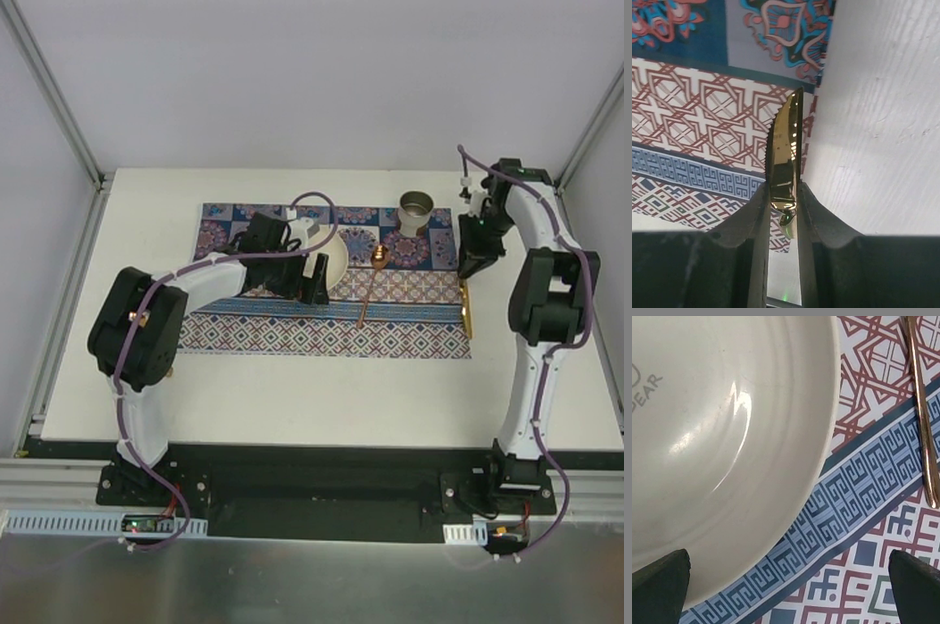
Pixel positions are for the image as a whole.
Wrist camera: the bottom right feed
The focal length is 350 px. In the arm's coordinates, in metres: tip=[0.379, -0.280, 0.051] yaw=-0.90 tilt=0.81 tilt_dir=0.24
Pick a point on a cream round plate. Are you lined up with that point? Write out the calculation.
Cream round plate: pixel (638, 477)
Going straight down, the gripper lands at: (762, 541)
Offset right in the image: about -0.056 m
Offset up in the image: about 0.034 m
Image right, in the arm's axes = (cos(yaw), sin(yaw)) = (cos(-0.90), sin(-0.90)) = (0.622, -0.783)
Image up, in the arm's axes = (-sin(yaw), cos(yaw)) = (0.783, 0.622)
Move = offset right * image right + offset up * image up = -0.056 * (0.622, -0.783) + 0.034 * (0.783, 0.622) = (-0.008, 0.065) m
New position = tip + move = (0.379, -0.280) + (-0.008, 0.065) = (0.371, -0.215) m
Distance to move = sqrt((-0.008)^2 + 0.065^2) = 0.065 m
Lined up (within 0.02 m)? 0.065 >= 0.02, so no
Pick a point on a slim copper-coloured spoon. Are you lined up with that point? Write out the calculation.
Slim copper-coloured spoon: pixel (922, 414)
Going straight down, the gripper lands at: (762, 541)
Offset right in the image: about 0.098 m
Offset up in the image: about 0.068 m
Image right, in the arm's axes = (cos(yaw), sin(yaw)) = (cos(-0.90), sin(-0.90)) = (0.622, -0.783)
Image up, in the arm's axes = (-sin(yaw), cos(yaw)) = (0.783, 0.622)
Move = offset right * image right + offset up * image up = 0.098 * (0.622, -0.783) + 0.068 * (0.783, 0.622) = (0.114, -0.034) m
New position = tip + move = (0.379, -0.280) + (0.114, -0.034) = (0.493, -0.314) m
Distance to move = sqrt(0.114^2 + (-0.034)^2) = 0.119 m
Lined up (within 0.02 m)? 0.119 >= 0.02, so no
